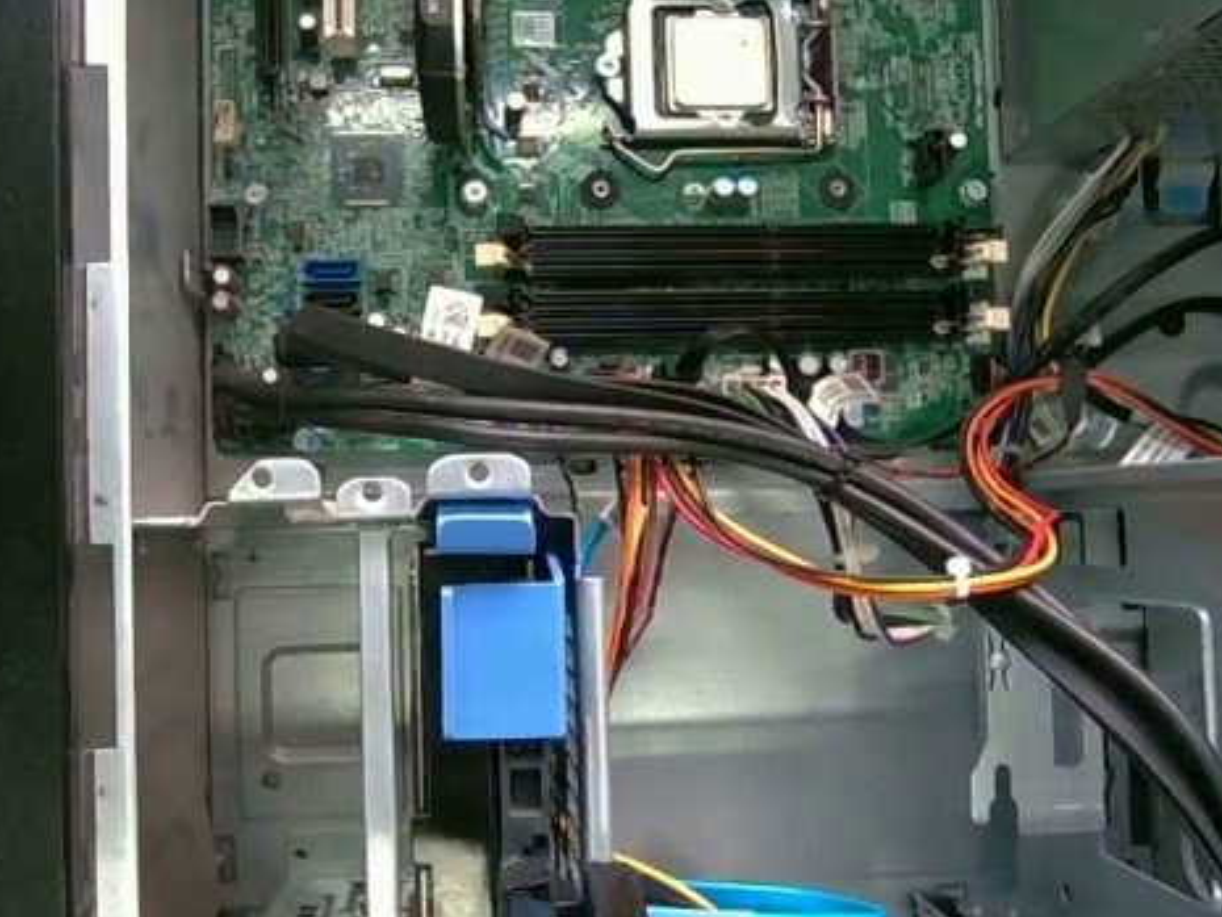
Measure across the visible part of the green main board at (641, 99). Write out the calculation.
Physical span: about 24.5 cm
Edge pixels: (211, 110), (989, 91)
Span in pixels = sqrt((989 - 211)^2 + (110 - 91)^2) = 778 px
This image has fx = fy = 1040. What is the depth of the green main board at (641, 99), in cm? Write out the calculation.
Depth = focal length * physical span / span in pixels = 1040 * 24.5 / 778 = 32.8 cm
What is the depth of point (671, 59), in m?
0.320
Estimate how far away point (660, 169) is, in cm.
32.0
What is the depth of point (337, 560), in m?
0.325
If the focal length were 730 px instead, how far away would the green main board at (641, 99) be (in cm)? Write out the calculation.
Depth = focal length * physical span / span in pixels = 730 * 24.5 / 778 = 23.0 cm
